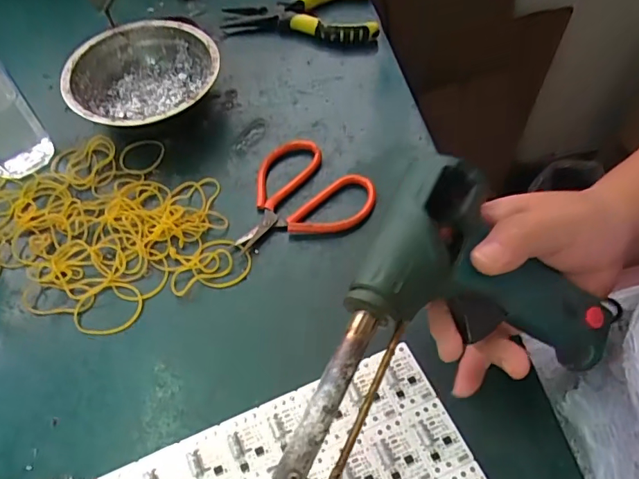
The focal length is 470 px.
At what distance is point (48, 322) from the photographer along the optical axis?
0.32 meters

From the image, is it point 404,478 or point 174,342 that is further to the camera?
point 174,342

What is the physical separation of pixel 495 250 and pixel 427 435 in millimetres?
116

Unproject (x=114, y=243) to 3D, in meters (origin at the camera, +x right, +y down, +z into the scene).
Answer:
(-0.153, 0.004, 0.349)

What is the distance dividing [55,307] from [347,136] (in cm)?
26.2

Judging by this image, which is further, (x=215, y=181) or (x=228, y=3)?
(x=228, y=3)

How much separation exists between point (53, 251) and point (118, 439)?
0.504 feet

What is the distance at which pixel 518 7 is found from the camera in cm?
83.0

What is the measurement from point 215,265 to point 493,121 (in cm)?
82.7

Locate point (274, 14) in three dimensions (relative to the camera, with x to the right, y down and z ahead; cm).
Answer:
(-4.3, -21.0, 46.6)

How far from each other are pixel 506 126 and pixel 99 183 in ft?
2.93

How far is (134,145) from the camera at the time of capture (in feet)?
1.31

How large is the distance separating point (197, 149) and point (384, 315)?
25.8cm

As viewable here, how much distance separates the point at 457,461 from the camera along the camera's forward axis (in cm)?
26.1

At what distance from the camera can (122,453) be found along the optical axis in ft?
0.87

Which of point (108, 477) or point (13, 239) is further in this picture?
point (13, 239)

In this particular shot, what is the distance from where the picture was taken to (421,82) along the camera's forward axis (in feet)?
2.64

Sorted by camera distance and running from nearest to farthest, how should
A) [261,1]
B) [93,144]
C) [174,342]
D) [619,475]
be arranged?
[619,475], [174,342], [93,144], [261,1]

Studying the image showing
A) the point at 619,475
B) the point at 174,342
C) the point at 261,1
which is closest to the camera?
the point at 619,475

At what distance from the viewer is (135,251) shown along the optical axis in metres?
0.34

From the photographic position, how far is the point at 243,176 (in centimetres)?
38.7

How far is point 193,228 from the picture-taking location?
1.155ft

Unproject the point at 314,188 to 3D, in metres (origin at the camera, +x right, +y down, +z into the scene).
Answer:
(-0.005, -0.039, 0.380)
